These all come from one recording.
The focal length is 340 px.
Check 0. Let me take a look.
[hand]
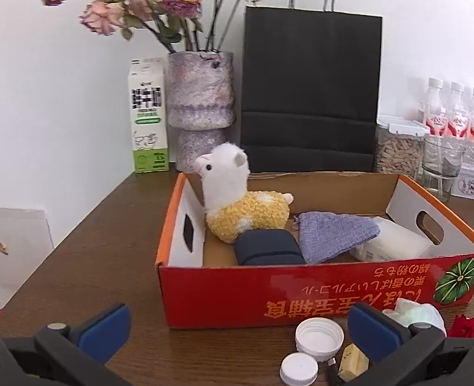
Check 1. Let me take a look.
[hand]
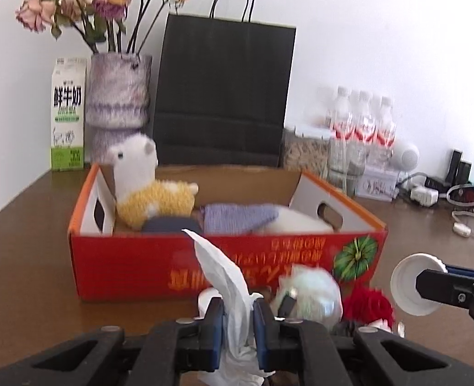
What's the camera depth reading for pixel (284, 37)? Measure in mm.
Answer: 607 mm
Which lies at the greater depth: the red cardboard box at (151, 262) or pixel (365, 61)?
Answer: Pixel (365, 61)
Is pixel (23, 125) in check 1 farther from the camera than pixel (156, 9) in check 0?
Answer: Yes
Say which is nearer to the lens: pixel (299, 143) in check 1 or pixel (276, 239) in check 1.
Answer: Pixel (276, 239) in check 1
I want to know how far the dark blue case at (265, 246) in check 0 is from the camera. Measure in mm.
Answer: 365 mm
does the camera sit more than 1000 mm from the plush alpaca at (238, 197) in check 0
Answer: No
